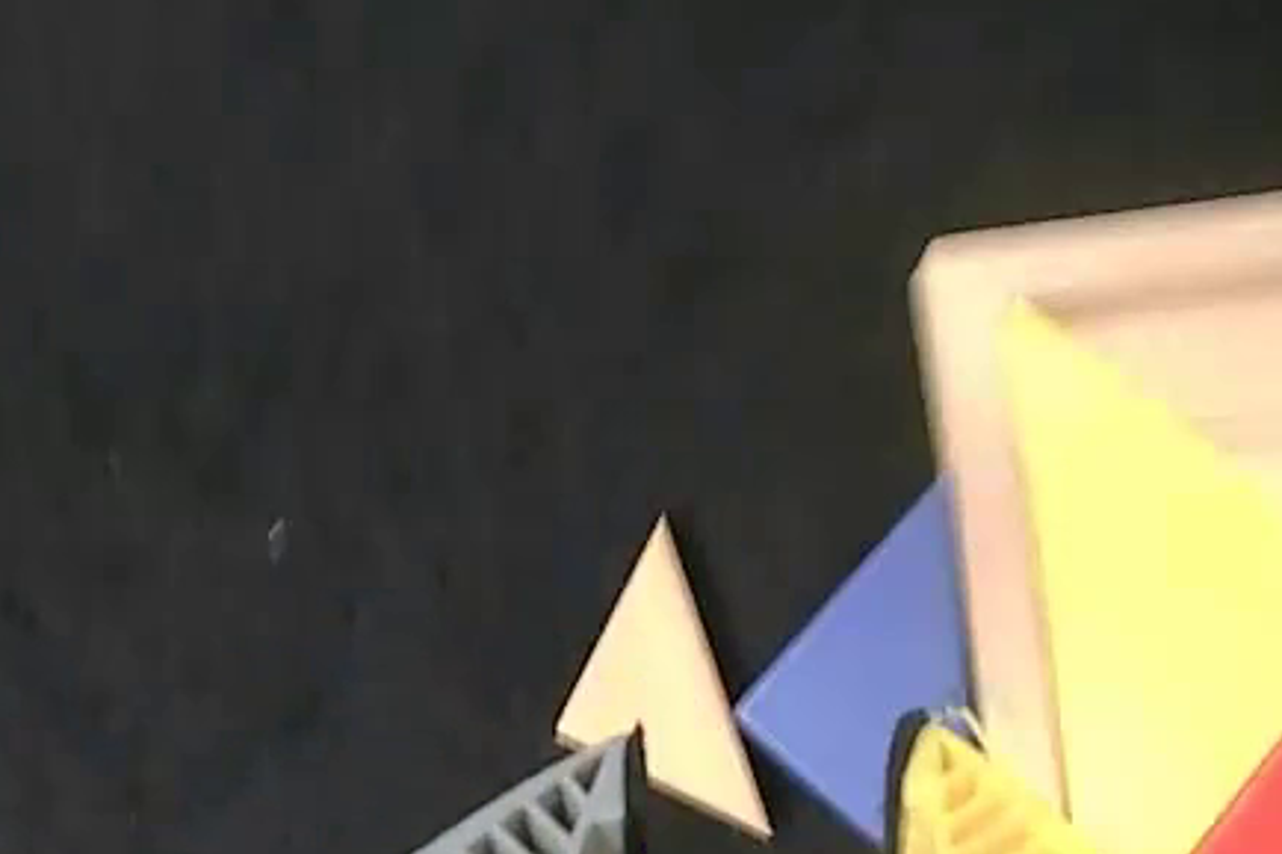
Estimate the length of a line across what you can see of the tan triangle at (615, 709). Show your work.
Real span: about 2.6 cm
Edge pixels: (556, 729), (719, 676)
Span in the image = sqrt((719 - 556)^2 + (729 - 676)^2) = 171 px
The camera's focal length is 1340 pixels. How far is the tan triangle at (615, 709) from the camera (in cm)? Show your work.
Distance from the camera = focal length * real span / span in the image = 1340 * 2.6 / 171 = 20.4 cm
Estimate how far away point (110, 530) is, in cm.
20.6
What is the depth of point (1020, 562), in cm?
19.2
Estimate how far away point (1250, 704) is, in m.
0.190
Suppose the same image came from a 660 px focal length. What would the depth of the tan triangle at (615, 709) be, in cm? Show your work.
Distance from the camera = focal length * real span / span in the image = 660 * 2.6 / 171 = 10.0 cm
